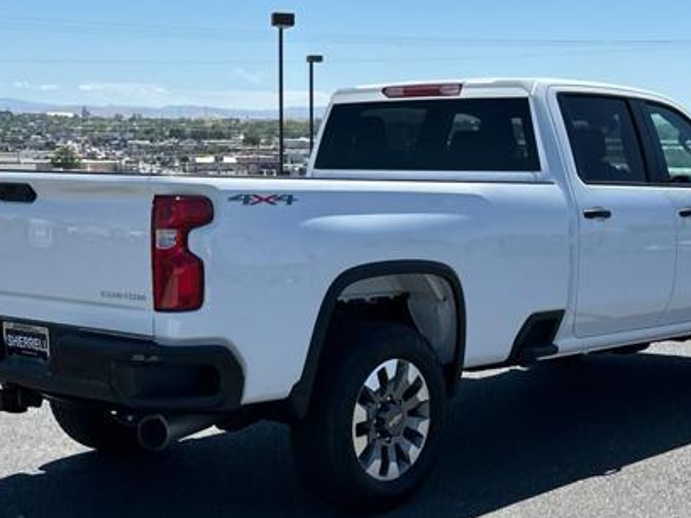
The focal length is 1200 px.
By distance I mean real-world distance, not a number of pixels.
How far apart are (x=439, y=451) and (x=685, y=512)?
132 centimetres

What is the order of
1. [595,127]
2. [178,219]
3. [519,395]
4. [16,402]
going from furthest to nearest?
1. [519,395]
2. [595,127]
3. [16,402]
4. [178,219]

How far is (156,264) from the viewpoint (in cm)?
478

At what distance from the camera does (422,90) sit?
7.31 meters

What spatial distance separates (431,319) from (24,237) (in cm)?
206

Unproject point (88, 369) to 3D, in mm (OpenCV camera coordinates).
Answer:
(-1046, 453, 4911)

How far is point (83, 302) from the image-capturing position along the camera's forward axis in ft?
16.6

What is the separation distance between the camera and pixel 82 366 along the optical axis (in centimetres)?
493

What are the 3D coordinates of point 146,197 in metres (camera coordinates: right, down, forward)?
(-0.79, -0.24, 4.80)

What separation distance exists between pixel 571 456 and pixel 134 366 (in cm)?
295

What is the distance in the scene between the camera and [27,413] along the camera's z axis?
7730mm

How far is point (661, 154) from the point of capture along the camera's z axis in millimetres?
7547

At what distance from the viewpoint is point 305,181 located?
5179mm

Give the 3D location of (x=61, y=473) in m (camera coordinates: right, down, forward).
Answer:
(-1.50, 1.14, 6.36)

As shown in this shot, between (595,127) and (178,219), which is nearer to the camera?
(178,219)

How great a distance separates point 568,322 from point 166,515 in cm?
246

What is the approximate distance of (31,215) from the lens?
5.29 metres

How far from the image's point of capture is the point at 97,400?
497cm

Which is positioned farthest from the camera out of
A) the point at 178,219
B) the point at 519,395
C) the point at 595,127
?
the point at 519,395

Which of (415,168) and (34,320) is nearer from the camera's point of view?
(34,320)

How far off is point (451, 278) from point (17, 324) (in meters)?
2.03

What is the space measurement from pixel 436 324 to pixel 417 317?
0.11 metres
